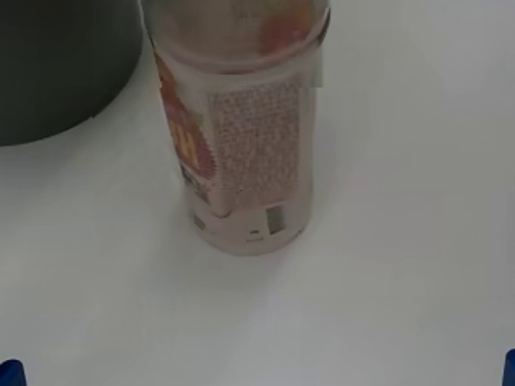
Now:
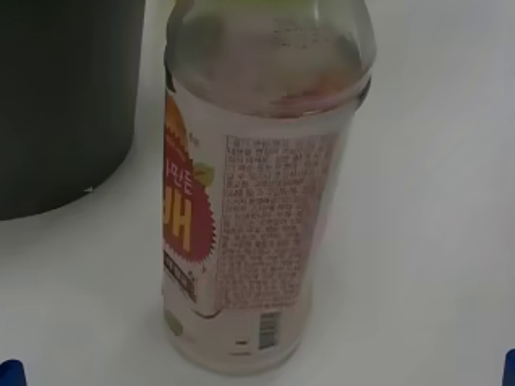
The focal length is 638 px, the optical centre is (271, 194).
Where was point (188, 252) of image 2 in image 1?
[198, 169]
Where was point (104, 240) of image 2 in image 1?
[128, 147]
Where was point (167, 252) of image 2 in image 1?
[182, 165]
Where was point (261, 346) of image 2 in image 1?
[272, 231]
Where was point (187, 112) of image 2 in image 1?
[171, 71]
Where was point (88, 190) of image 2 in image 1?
[107, 100]
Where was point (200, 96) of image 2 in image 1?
[179, 61]
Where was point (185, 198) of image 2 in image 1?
[186, 131]
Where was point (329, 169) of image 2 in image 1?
[302, 98]
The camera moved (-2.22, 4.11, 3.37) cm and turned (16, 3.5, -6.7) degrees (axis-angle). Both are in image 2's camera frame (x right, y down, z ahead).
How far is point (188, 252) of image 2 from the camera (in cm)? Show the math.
Match in image 1: (198, 169)
Lens distortion: small
Without the rotation = (198, 169) rotated by (-16, -3.5, 6.7) degrees = (148, 339)
Shift in y = 339 - 252 = 87 px
Pixels from centre = 339 - 194 = 145 px
Depth = (focal length * move down - pixels from centre * move ahead) / shift = (638 * 4.11 - 145 * 3.37) / 87 = (2622.18 - 488.65) / 87 = 2133.53 / 87 = 24.5 cm
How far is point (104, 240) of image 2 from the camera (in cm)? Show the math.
Match in image 1: (128, 147)
Lens distortion: small
Without the rotation = (128, 147) rotated by (-16, -3.5, 6.7) degrees = (80, 308)
Shift in y = 308 - 240 = 68 px
Pixels from centre = 308 - 194 = 114 px
Depth = (focal length * move down - pixels from centre * move ahead) / shift = (638 * 4.11 - 114 * 3.37) / 68 = (2622.18 - 384.18) / 68 = 2238 / 68 = 32.9 cm
